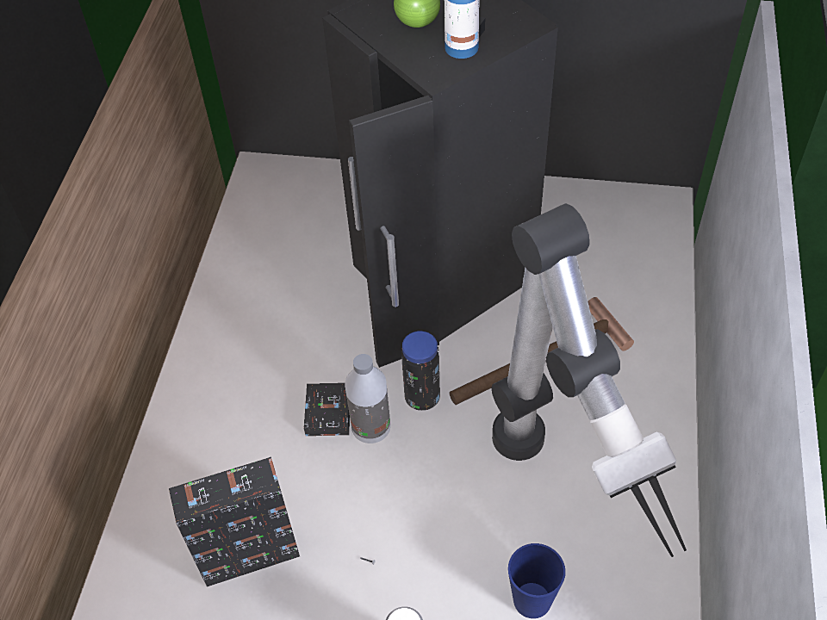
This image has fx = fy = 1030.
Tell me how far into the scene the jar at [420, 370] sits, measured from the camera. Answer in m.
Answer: ~1.64 m
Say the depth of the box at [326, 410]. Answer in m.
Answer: ~1.72 m
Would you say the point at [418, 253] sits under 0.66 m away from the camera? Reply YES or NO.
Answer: NO
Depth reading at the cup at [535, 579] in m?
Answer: ~1.54 m
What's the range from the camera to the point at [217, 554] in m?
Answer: ~1.50 m
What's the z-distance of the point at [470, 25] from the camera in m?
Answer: ~1.39 m
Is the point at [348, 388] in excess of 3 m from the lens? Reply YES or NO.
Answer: NO
